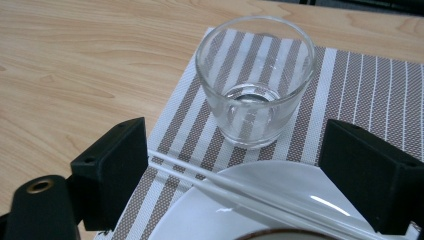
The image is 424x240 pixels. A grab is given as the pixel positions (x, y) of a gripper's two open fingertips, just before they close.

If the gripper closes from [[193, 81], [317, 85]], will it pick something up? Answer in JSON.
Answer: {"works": true}

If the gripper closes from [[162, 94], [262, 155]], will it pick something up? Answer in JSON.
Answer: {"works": false, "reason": "slips"}

